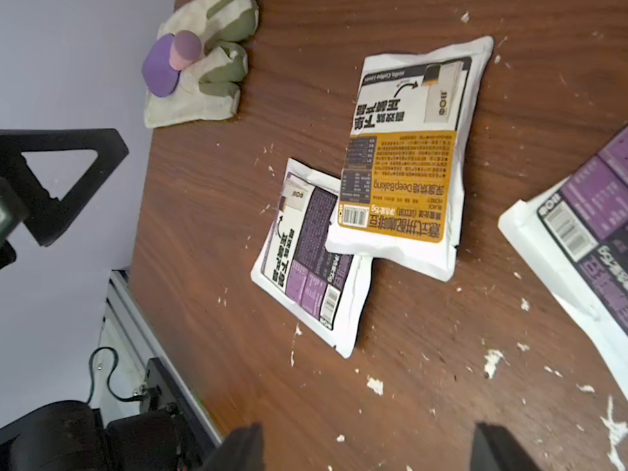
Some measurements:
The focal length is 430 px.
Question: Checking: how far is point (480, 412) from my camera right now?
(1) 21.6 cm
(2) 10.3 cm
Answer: (1) 21.6 cm

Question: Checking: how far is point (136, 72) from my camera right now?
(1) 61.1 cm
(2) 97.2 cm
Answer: (1) 61.1 cm

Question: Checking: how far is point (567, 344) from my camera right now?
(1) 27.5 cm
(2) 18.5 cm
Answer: (2) 18.5 cm

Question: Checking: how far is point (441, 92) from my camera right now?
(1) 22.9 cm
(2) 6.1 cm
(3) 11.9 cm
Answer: (1) 22.9 cm

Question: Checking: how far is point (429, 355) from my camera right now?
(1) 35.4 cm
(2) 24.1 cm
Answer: (2) 24.1 cm

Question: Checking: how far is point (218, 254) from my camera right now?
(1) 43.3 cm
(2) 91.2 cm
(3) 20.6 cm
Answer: (1) 43.3 cm

